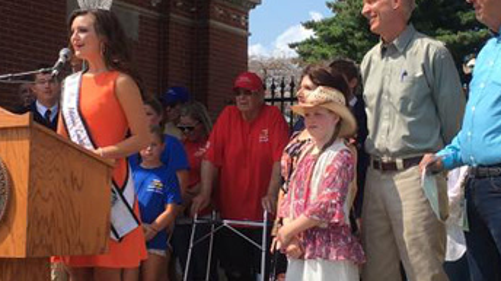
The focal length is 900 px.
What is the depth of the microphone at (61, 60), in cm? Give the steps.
Edges: (69, 47), (55, 77)
Physical size parallel to the image plane: about 15.8 cm
Size in the image = sqrt((69 - 55)^2 + (77 - 47)^2) = 33 px
Distance from the camera = focal length * physical size / size in the image = 900 * 15.8 / 33 = 430.9 cm
